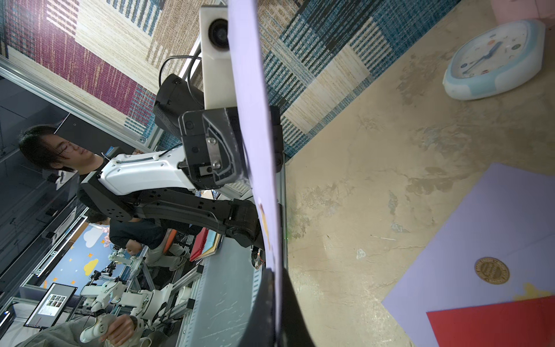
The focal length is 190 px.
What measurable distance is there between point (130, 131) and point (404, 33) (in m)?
0.890

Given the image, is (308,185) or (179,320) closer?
(308,185)

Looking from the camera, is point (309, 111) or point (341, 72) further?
point (309, 111)

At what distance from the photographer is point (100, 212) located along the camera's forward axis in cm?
35.8

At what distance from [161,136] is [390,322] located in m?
0.775

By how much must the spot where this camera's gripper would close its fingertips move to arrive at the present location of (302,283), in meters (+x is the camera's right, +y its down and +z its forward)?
(0.057, 0.157, 0.296)

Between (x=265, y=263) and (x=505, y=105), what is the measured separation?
0.510 m

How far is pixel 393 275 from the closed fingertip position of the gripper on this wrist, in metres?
0.258

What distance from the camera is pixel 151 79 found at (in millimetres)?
582

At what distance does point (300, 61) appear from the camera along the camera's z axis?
21.50 inches

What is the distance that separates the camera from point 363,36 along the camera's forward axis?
0.505m

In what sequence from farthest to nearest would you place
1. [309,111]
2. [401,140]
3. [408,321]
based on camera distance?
[309,111] > [401,140] > [408,321]

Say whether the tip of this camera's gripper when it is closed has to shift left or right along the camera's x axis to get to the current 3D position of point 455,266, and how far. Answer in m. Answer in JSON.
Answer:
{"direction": "right", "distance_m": 0.211}

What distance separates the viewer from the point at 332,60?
21.28 inches

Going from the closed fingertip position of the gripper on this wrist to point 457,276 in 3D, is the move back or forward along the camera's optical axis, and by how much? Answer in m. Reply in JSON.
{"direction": "forward", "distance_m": 0.127}

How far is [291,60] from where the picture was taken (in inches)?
21.41

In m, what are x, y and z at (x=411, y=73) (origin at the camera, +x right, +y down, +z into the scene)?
(0.299, -0.200, 0.424)

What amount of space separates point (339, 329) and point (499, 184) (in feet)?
0.907

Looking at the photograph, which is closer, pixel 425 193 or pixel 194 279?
pixel 425 193

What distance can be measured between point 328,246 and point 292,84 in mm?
435

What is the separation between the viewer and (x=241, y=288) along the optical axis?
0.544m

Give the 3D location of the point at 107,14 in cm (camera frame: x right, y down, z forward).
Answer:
(-41.3, -36.3, 48.4)

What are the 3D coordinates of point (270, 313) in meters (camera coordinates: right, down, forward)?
(-0.001, 0.046, 0.067)

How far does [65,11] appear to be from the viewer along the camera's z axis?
18.86 inches

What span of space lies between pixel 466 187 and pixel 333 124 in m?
0.358

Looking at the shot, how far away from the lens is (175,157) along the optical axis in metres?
0.307

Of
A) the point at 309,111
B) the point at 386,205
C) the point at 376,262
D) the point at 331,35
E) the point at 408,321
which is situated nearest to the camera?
the point at 408,321
